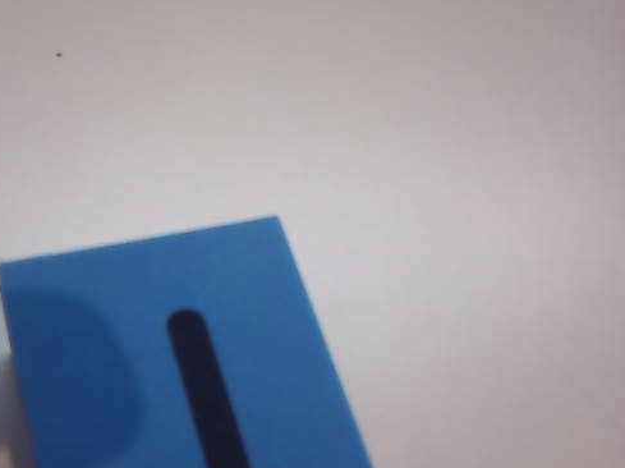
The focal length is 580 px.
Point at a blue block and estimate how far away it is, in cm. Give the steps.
Location: (193, 429)
Edge pixels: (30, 431), (333, 367)
Size in pixels = sqrt((333 - 30)**2 + (431 - 367)**2) = 310 px
Actual size ~ 5.0 cm
Depth = focal length * actual size / size in pixels = 580 * 5.0 / 310 = 9.4 cm
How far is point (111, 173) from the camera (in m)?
0.161
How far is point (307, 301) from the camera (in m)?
0.105
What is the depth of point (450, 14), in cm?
23.4
